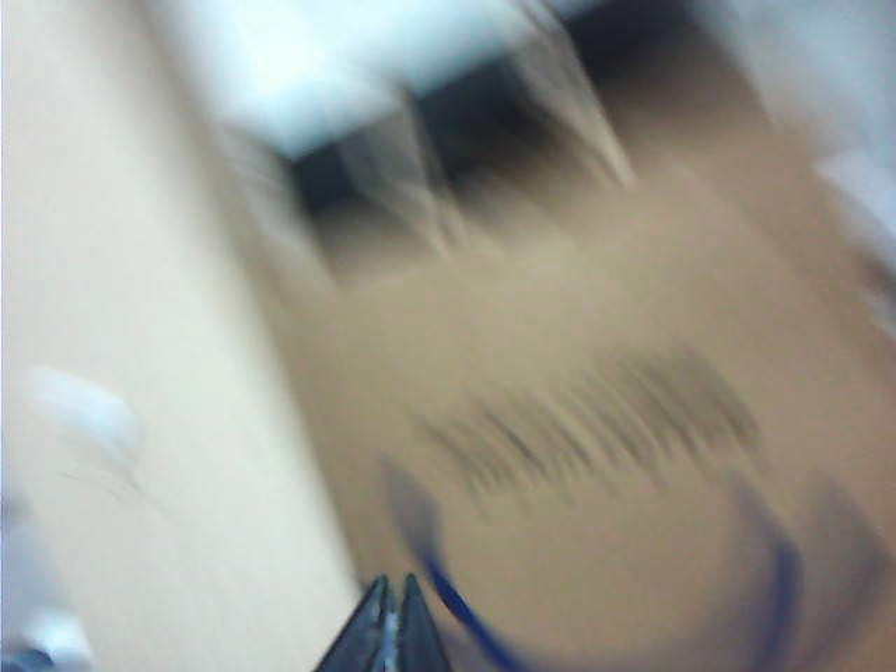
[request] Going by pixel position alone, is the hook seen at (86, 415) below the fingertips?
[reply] No.
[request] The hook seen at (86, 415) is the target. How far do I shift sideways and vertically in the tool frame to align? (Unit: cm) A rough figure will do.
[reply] The gripper should go 20 centimetres to the left and 14 centimetres down.
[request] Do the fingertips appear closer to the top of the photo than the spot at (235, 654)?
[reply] Yes.
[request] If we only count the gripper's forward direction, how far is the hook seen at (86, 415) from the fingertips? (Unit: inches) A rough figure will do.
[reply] It's 8 inches.
